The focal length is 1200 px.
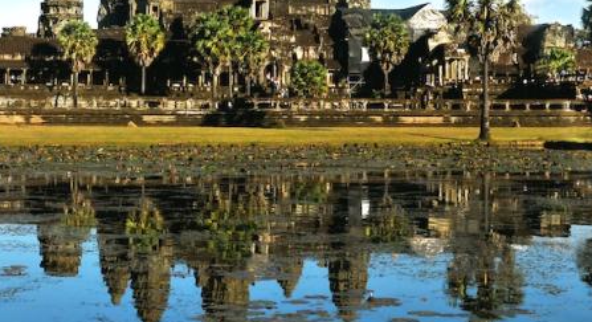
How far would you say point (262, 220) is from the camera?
26.3m

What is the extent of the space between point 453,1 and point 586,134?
12571mm

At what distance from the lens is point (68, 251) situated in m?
21.4

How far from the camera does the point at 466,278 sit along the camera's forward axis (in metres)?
18.6

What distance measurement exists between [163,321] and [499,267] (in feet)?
22.3

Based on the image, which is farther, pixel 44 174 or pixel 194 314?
pixel 44 174

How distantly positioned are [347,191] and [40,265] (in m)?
16.0

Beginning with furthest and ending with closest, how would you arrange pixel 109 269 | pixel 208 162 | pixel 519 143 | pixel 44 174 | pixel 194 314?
pixel 519 143, pixel 208 162, pixel 44 174, pixel 109 269, pixel 194 314

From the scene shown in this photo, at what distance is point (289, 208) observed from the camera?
2906 centimetres

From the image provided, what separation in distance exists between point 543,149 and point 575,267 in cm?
4414

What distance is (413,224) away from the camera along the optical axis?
26181 mm

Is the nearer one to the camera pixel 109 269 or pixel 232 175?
pixel 109 269

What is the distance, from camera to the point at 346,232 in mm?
24469

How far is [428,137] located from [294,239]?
51943 millimetres

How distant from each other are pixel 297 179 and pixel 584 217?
12.9m

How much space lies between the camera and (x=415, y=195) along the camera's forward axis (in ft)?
110

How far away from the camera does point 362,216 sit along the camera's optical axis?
27.6 m

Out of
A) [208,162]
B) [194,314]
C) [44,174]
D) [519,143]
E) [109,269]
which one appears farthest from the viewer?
[519,143]

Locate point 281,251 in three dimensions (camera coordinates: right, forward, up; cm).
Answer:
(-26, 2144, -160)

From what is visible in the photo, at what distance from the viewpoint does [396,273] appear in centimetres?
1906

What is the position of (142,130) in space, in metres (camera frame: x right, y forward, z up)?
(-10.09, 78.66, 2.00)

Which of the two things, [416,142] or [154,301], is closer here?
[154,301]

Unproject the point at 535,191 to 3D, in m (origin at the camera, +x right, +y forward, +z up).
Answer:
(7.00, 35.45, -0.88)
